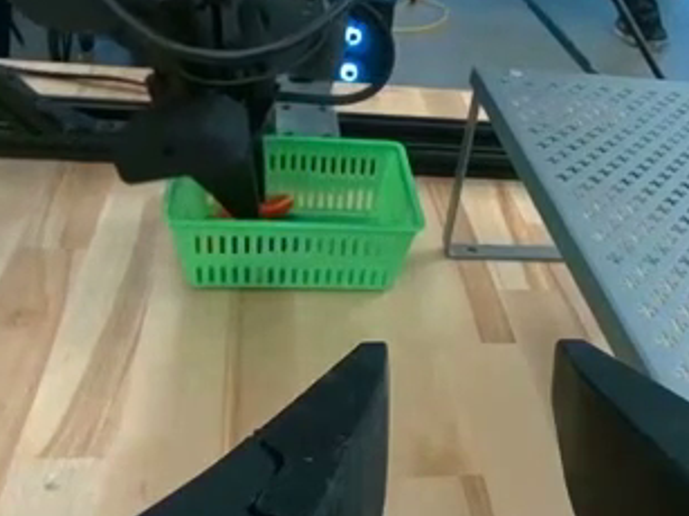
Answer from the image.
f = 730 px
So how far away from us is pixel (631, 63) in this picture? In centimeters, please.
Answer:
329.6 centimetres
Tell me the distance from the viewpoint to pixel (685, 454). In centimeters, please.
Answer:
6.8 centimetres
Okay, how far behind pixel (485, 400) does pixel (443, 203) sit? In centimeters, please.
Answer:
17.1 centimetres
